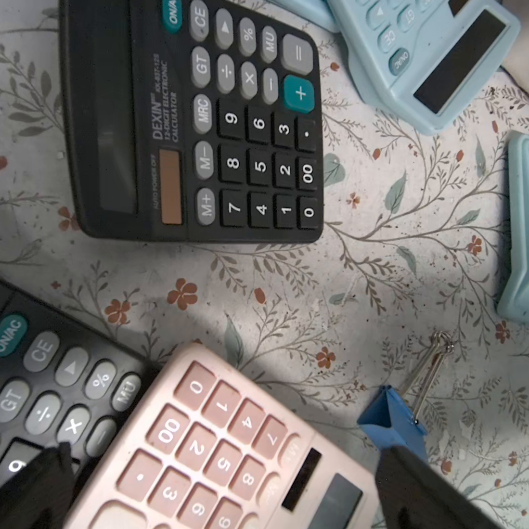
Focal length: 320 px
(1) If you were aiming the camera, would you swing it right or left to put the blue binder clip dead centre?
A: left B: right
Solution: B
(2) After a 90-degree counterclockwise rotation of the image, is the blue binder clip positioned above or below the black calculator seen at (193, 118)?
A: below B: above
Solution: B
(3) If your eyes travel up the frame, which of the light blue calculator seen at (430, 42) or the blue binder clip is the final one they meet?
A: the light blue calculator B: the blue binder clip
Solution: A
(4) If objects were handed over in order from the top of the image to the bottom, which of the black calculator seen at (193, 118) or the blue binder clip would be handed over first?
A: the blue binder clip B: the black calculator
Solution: B
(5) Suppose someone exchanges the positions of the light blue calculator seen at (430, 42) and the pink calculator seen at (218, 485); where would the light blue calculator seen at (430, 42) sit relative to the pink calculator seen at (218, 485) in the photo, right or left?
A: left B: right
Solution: A
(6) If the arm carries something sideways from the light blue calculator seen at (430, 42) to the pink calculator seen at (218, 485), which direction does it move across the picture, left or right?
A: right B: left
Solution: B
